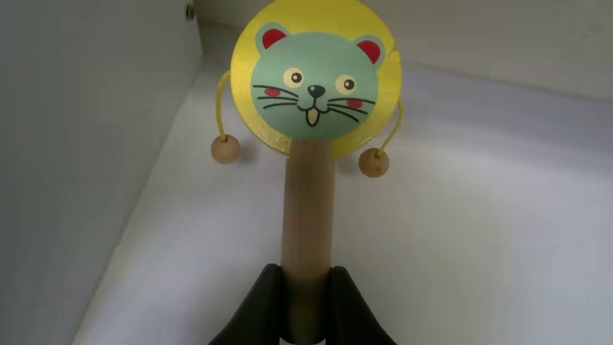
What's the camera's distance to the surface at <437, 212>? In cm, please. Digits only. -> 18.7
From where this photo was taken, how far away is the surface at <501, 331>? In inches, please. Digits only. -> 6.2
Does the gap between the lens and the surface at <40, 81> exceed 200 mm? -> no
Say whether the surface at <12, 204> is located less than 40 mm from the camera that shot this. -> no
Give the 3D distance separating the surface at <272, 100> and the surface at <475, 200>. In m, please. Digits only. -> 0.159
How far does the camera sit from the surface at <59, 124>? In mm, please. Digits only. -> 94
